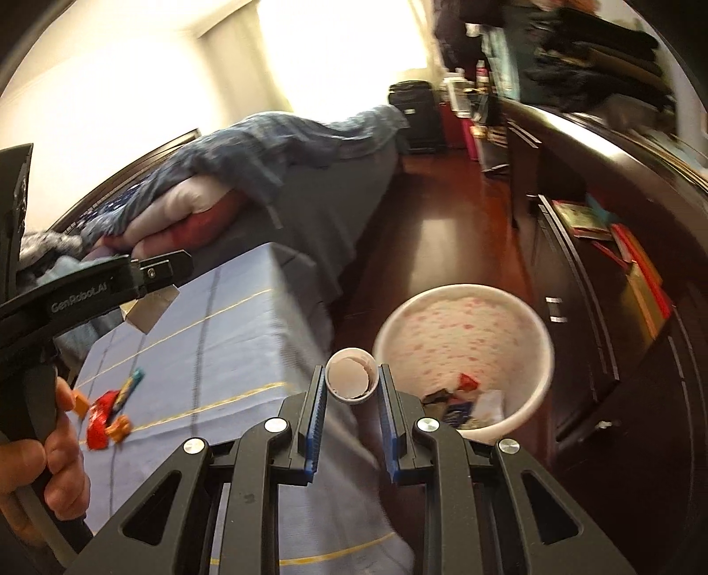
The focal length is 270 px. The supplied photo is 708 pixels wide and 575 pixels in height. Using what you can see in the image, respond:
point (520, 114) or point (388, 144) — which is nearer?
point (520, 114)

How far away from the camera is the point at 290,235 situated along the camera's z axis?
2.134 ft

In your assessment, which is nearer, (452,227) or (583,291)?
(583,291)

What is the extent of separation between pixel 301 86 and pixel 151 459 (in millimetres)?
3324

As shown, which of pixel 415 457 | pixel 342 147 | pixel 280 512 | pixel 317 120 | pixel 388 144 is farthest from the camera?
pixel 388 144

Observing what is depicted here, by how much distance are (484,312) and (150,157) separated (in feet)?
9.658

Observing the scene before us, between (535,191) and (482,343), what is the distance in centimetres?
58.8

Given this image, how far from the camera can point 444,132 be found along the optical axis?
207.5cm

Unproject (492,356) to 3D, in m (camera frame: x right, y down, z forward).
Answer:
(0.244, 0.090, 0.414)

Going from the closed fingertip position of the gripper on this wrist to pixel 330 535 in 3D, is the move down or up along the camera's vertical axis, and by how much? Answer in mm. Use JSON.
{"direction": "down", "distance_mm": 136}

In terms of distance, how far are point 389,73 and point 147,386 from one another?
3.040 m

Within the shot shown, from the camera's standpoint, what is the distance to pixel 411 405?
0.291ft

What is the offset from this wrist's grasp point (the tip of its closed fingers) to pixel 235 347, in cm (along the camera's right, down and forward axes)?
(-13.2, 1.4, 16.0)

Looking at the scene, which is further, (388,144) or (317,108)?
(317,108)

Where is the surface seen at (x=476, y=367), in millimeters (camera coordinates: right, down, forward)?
(239, 121, 461)

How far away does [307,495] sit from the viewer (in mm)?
159

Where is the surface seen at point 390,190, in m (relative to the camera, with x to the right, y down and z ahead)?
(0.281, -0.796, 1.775)

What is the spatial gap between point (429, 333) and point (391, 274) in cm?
72.4

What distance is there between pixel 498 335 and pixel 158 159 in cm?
299.0

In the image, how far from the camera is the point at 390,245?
127.9 cm

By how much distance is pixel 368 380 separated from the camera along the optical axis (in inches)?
4.43

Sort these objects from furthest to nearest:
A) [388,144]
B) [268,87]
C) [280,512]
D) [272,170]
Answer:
1. [268,87]
2. [388,144]
3. [272,170]
4. [280,512]

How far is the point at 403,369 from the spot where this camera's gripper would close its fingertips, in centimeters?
29.7

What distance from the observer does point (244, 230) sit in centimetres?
54.9

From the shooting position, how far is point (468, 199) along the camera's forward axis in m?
1.434

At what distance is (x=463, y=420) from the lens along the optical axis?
0.422 meters

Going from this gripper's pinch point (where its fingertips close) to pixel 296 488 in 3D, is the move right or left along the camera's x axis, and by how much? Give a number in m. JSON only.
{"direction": "left", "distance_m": 0.040}
